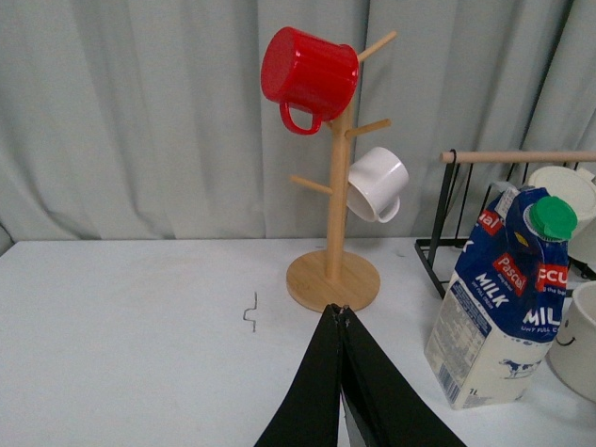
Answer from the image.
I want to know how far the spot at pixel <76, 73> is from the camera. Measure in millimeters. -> The depth is 429 mm.
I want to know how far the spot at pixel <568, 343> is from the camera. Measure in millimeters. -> The depth is 360 mm.
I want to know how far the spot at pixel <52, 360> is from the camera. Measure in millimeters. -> The depth is 395 mm.
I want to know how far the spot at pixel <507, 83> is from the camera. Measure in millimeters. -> The depth is 459 mm.
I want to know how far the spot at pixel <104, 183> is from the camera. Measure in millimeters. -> The depth is 517 mm.
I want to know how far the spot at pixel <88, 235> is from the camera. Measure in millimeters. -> The depth is 592 mm.
